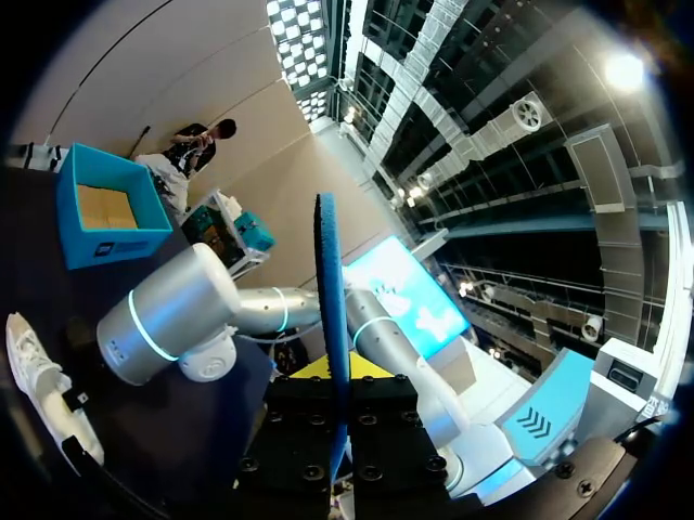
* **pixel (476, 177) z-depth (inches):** 178
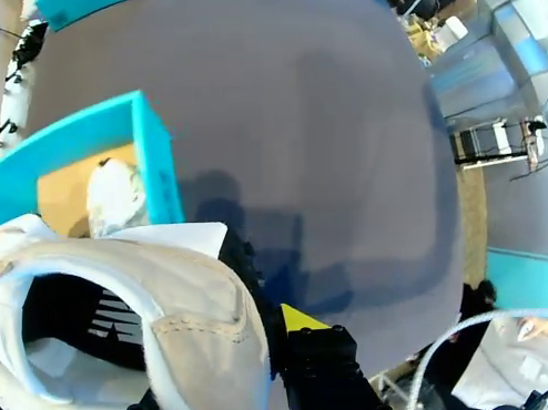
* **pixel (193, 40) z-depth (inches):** 13
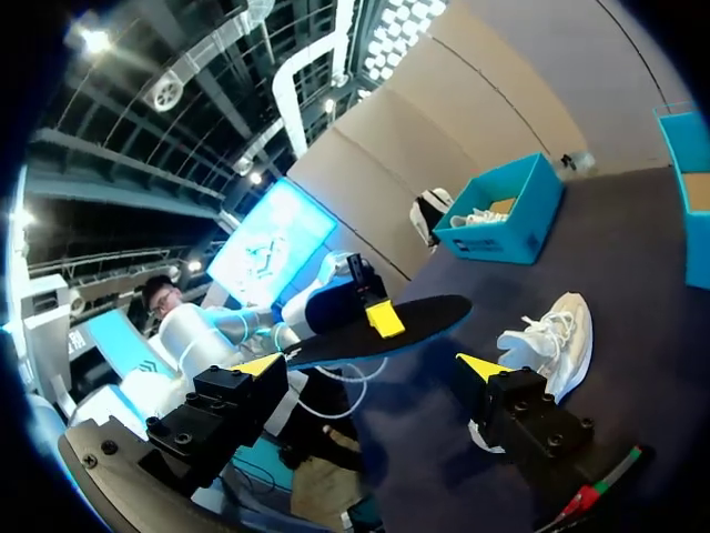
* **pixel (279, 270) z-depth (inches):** 71
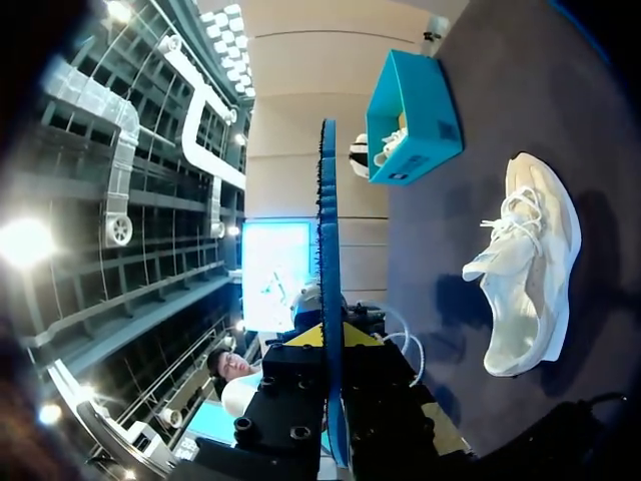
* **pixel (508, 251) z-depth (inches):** 6
